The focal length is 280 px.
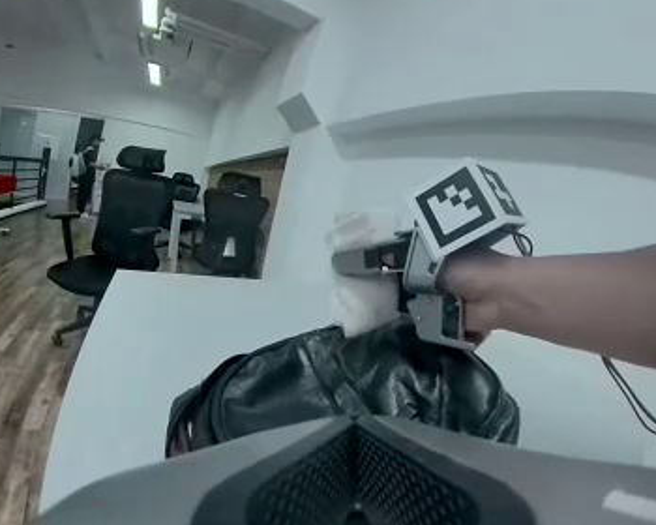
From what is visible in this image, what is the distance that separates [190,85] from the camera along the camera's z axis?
5045 millimetres

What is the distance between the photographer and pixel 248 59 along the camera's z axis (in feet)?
12.398

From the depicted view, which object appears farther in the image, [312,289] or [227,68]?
[227,68]

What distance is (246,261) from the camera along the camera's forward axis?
2400 millimetres

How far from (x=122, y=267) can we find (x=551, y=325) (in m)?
2.069

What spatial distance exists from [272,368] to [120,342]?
10.37 inches

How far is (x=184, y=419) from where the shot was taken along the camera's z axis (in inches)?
9.66

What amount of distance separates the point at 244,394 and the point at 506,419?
0.273 m

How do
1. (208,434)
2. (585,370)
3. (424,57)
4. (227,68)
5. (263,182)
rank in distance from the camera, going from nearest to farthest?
(208,434), (585,370), (424,57), (263,182), (227,68)

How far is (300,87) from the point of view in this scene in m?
1.482

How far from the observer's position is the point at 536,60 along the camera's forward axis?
59.4cm

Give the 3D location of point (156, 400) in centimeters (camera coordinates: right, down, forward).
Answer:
(-20.9, 16.1, 29.2)

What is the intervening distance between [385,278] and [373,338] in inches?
3.76

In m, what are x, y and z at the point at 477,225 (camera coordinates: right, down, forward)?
(0.116, -0.030, 0.203)

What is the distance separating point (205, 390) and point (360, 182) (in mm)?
1362

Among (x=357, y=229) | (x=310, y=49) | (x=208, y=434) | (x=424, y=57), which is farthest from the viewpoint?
(x=310, y=49)

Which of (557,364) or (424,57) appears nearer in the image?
(557,364)

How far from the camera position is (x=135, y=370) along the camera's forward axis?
333mm

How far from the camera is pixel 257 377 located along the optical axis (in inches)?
12.28

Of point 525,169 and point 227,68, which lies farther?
point 227,68

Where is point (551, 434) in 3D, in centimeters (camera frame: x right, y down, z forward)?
(37.1, 28.4, 34.0)

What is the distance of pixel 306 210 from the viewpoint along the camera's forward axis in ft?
5.331

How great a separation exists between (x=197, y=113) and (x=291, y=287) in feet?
19.714
